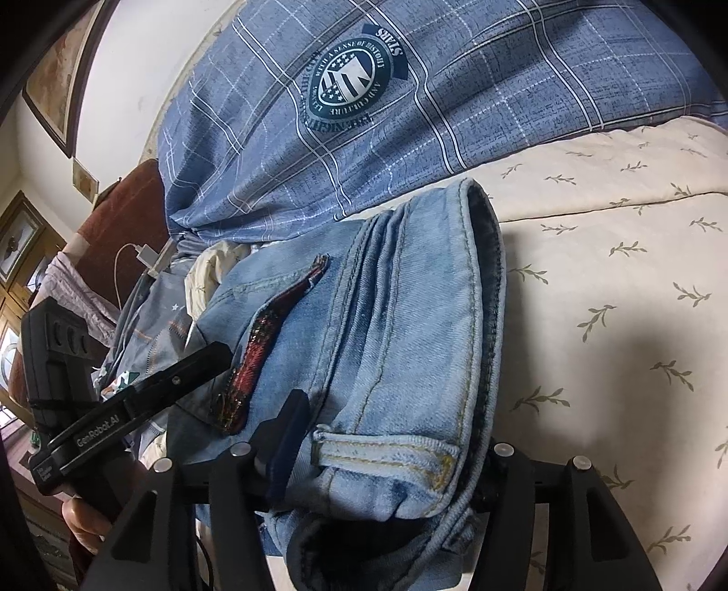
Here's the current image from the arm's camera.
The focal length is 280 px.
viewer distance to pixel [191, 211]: 44.5 centimetres
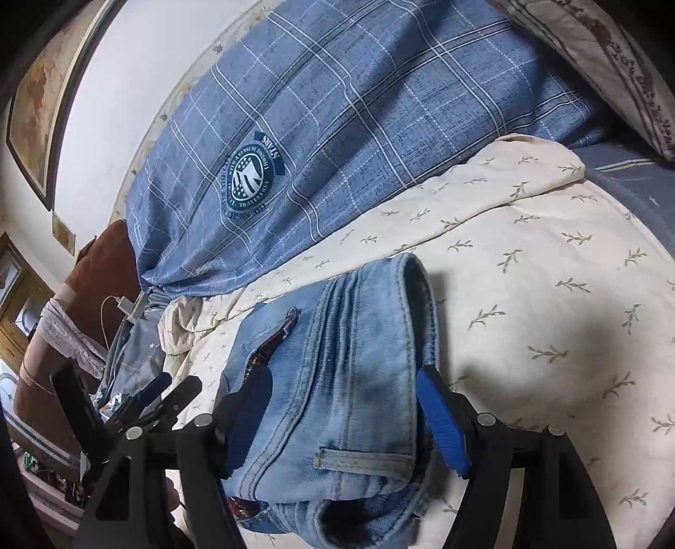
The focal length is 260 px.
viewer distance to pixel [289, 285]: 36.5 centimetres
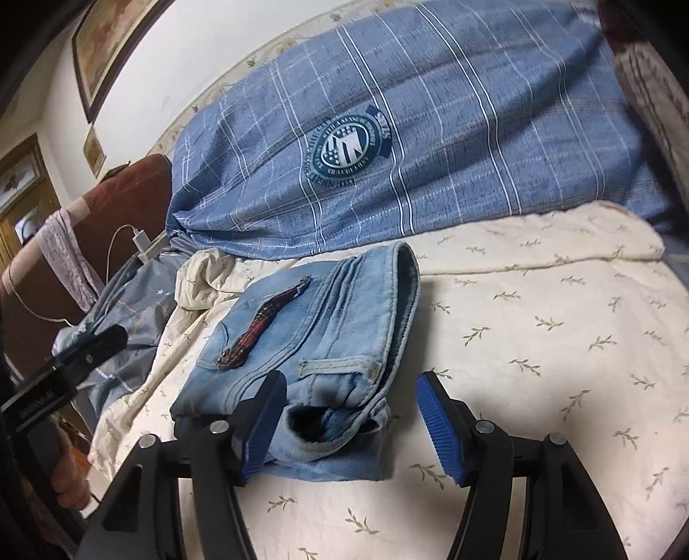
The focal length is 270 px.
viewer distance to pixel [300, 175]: 39.8 centimetres
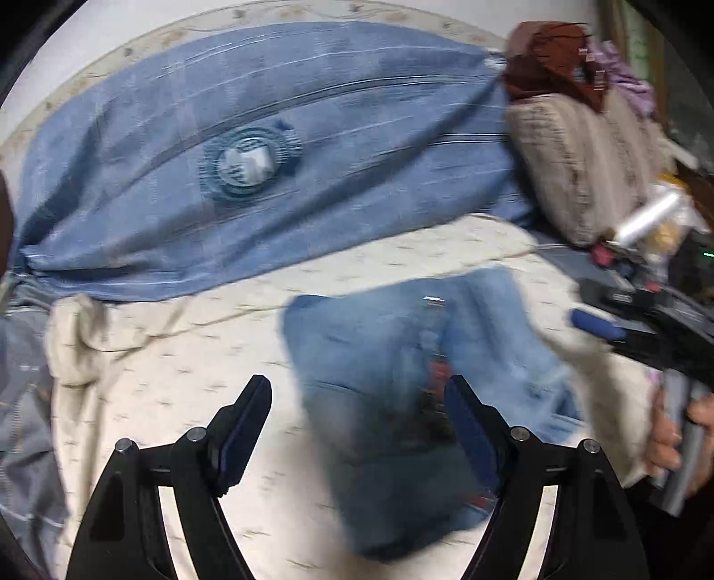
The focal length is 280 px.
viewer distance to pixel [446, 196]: 43.2 centimetres
